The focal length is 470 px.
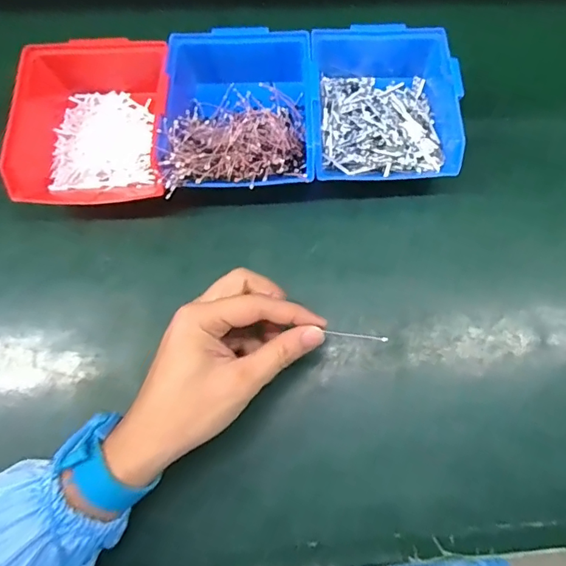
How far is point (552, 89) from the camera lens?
17.91 inches

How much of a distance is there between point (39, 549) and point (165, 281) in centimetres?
18.8

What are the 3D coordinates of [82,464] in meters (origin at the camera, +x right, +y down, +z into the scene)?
(-0.112, 0.100, 0.312)

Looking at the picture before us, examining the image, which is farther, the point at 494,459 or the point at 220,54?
the point at 220,54

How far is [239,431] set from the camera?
1.249ft

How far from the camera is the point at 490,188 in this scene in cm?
40.1

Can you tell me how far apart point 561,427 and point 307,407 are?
19.6 cm

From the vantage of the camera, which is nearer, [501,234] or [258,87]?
[501,234]

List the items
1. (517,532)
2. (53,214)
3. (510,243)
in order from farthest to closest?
(53,214) → (510,243) → (517,532)

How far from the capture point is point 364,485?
358 mm

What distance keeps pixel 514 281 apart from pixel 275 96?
27.6cm

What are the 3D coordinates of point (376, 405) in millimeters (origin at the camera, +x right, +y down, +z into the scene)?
(74, 90, 374)

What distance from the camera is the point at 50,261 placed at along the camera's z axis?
42.9cm

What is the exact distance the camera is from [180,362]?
0.31 m

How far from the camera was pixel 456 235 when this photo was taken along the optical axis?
40.2cm

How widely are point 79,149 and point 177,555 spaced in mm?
330

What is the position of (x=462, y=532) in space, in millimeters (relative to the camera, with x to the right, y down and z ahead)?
(128, 172, 349)

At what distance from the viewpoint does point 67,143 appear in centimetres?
44.1

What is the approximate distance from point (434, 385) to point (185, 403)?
7.41 inches

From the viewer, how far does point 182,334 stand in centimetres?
31.2

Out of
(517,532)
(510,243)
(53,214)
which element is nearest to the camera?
(517,532)

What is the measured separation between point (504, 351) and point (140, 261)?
0.31m
